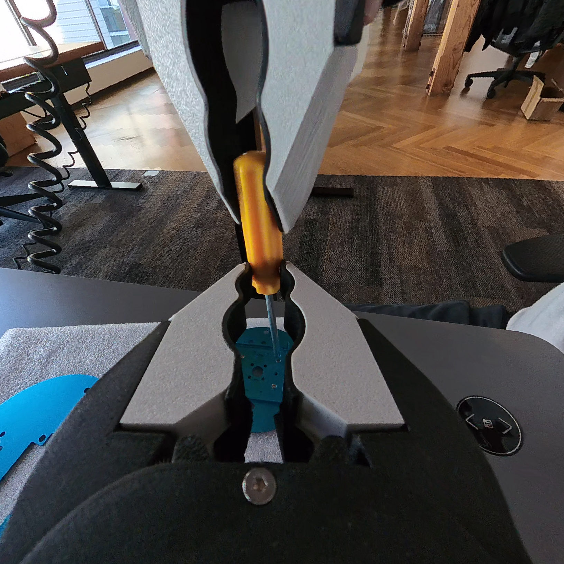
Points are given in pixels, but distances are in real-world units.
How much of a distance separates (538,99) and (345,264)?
2256 millimetres

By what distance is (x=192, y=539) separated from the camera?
0.137ft

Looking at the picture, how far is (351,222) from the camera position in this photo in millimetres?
1532

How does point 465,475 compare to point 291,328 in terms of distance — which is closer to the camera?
point 465,475

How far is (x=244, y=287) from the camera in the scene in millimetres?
119

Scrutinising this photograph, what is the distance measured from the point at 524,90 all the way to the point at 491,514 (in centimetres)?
408.7

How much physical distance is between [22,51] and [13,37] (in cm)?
279.9

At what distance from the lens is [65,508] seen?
1.86 inches

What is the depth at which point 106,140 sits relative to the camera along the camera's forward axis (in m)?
2.64

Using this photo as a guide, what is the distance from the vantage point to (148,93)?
3789mm

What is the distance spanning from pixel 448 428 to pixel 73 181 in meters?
2.60

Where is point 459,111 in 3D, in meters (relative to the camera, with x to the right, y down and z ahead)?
(1.537, -1.475, 2.575)

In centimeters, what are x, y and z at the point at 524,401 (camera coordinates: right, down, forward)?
(15.5, 7.8, 18.6)

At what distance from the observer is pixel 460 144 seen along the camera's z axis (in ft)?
6.92

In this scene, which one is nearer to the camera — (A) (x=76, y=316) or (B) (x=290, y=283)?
(B) (x=290, y=283)

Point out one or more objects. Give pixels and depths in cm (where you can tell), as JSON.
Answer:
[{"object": "coiled cable", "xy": [59, 144]}, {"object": "small teal disc", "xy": [261, 423], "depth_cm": 17.8}, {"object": "orange-handled screwdriver", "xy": [261, 247], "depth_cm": 12.6}, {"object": "teal bracket", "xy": [261, 376], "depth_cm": 19.8}, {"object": "round black inset", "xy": [488, 430], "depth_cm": 17.4}, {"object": "dark table", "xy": [475, 373], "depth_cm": 20.0}]

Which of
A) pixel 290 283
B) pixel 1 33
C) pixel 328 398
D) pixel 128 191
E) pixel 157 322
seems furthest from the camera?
pixel 1 33

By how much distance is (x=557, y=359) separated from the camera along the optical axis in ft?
0.67
